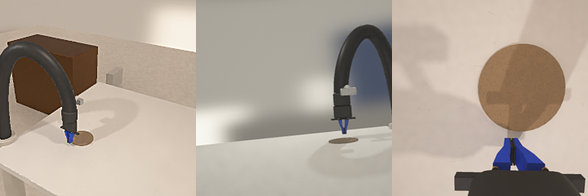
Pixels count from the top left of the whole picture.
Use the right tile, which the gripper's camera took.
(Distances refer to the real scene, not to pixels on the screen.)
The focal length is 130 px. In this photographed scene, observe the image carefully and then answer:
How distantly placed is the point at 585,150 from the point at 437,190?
19.9cm

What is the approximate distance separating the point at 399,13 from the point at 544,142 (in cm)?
22.2

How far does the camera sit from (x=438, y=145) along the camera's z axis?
6.55 inches

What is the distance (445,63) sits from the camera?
15.2 centimetres

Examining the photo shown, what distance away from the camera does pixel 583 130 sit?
0.519ft

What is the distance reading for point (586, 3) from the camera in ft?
0.454

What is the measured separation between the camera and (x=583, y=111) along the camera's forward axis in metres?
0.155

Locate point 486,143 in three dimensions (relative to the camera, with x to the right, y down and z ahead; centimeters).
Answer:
(-0.4, 5.8, 16.4)

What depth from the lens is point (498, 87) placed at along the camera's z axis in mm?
150

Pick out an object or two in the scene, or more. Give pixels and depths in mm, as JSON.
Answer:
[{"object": "coaster", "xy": [521, 87], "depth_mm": 149}]

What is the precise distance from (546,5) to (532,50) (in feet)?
0.165

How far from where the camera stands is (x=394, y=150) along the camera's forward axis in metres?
0.169

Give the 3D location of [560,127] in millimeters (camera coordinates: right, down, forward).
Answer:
(88, 37, 159)

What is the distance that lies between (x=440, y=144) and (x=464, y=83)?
0.082 m

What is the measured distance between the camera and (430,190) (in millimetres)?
175
